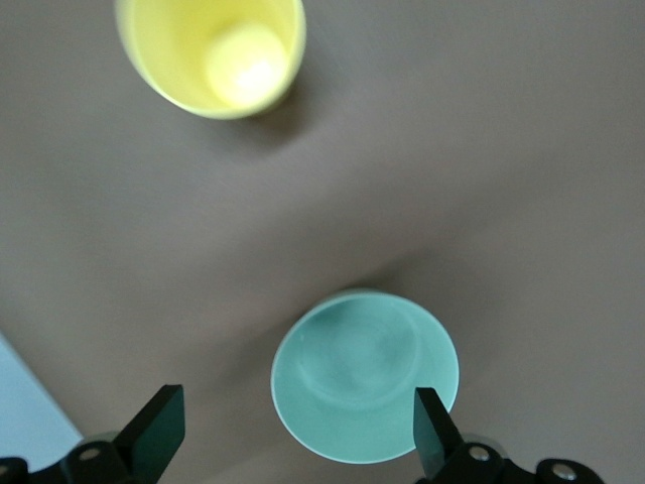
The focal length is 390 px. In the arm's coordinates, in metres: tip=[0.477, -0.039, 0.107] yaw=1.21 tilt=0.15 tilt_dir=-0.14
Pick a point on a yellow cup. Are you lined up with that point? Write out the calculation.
Yellow cup: pixel (223, 59)
Where the gripper would land: (305, 294)
Offset right in the image ~ -0.046 m
Offset up in the image ~ 0.156 m
Image right, in the arm's axes = (cos(yaw), sin(yaw)) = (cos(1.21), sin(1.21)) = (0.353, 0.936)
Image up, in the arm's axes = (-sin(yaw), cos(yaw)) = (-0.936, 0.353)
Move = offset right * image right + offset up * image up = -0.046 * (0.353, 0.936) + 0.156 * (-0.936, 0.353) = (-0.162, 0.012) m
New position = tip + move = (0.477, -0.039) + (-0.162, 0.012) = (0.315, -0.027) m
Distance to move = sqrt((-0.162)**2 + 0.012**2) = 0.162 m
Lined up (within 0.02 m)? 0.162 >= 0.02, so no
